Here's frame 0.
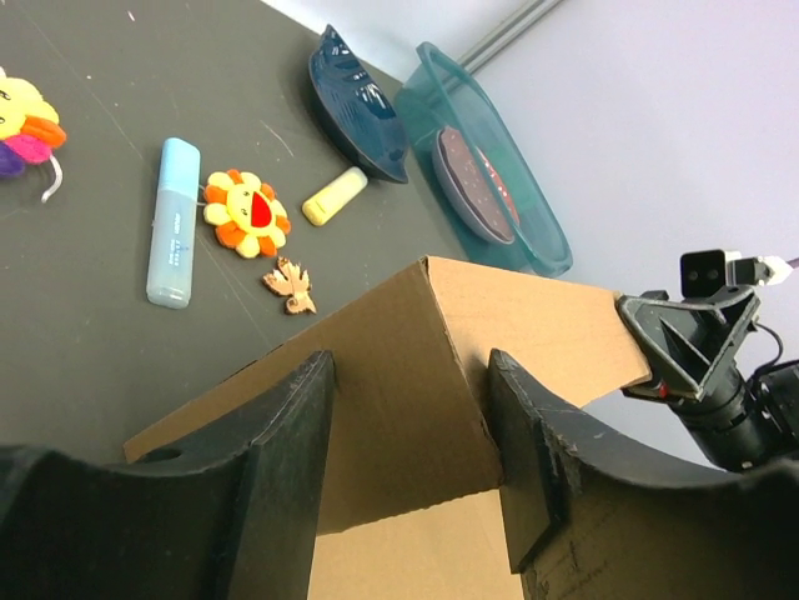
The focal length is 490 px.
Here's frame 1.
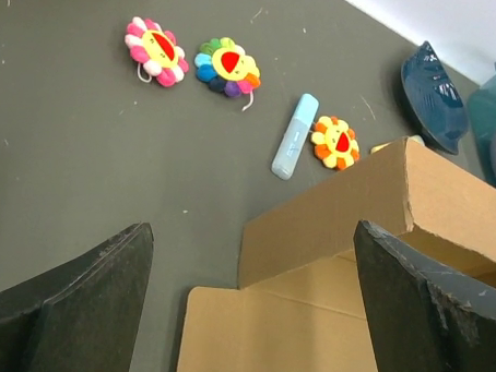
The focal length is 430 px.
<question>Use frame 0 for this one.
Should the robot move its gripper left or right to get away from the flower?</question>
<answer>Right</answer>
